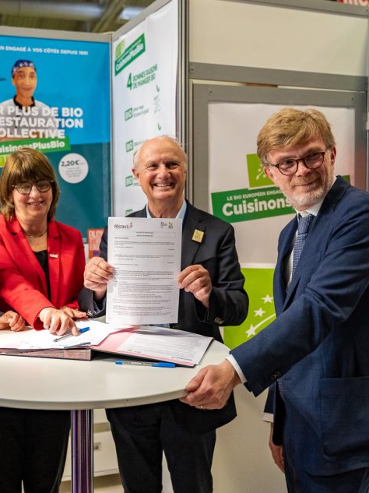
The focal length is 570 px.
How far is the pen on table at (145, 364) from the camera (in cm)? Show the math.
Opposite edges: (114, 362), (176, 365)
True size ≈ 16.2 cm
Size in pixels = √((176 − 114)² + (365 − 362)²) = 62 px
Distance from the camera = focal length × true size ÷ size in pixels = 570 × 16.2 ÷ 62 = 148.9 cm
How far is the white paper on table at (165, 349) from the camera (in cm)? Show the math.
Opposite edges: (126, 339), (205, 353)
True size ≈ 23.2 cm
Size in pixels = √((205 − 126)² + (353 − 339)²) = 80 px
Distance from the camera = focal length × true size ÷ size in pixels = 570 × 23.2 ÷ 80 = 165.3 cm
